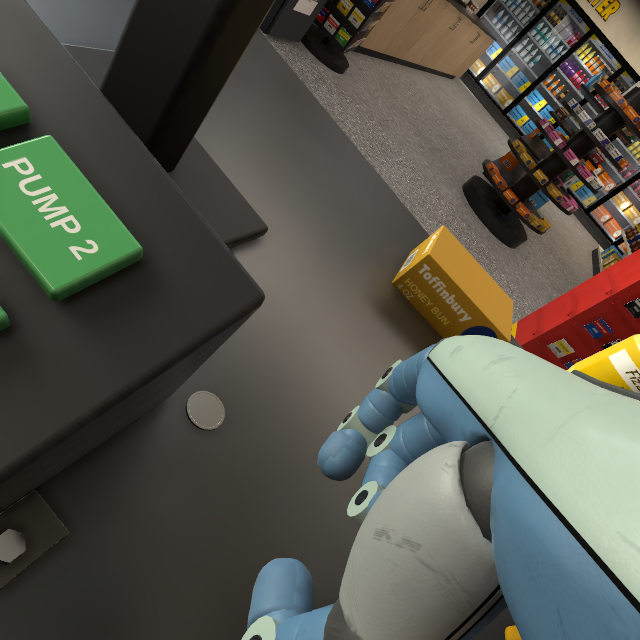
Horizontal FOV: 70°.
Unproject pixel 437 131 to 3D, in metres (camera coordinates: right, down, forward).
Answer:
(1.327, -2.129, 5.136)

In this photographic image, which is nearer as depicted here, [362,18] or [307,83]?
[307,83]

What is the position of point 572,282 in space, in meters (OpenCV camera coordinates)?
(2.998, -0.445, 5.397)

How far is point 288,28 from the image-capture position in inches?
131.95

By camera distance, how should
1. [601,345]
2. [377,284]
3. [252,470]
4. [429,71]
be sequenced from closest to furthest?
1. [252,470]
2. [377,284]
3. [601,345]
4. [429,71]

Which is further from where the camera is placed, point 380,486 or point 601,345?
point 601,345

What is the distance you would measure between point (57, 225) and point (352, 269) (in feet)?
1.08

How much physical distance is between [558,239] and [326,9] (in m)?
4.47

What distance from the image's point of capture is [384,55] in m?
5.26

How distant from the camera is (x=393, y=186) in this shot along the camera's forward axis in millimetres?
3273

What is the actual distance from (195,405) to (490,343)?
19.8cm

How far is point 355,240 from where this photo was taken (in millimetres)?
501

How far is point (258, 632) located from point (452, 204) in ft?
13.73

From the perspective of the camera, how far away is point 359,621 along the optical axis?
77mm

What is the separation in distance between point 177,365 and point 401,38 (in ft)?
19.12

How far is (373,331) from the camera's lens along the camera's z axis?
1.398 feet

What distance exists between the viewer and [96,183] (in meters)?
0.18

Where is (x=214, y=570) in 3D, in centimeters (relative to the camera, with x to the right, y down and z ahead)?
(-5.1, 12.2, 22.2)

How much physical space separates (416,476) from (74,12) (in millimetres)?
491

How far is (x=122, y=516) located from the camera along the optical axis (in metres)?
0.21

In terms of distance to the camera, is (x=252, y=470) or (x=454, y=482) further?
(x=252, y=470)

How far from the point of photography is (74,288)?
0.519 ft

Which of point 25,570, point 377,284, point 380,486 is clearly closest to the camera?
point 380,486
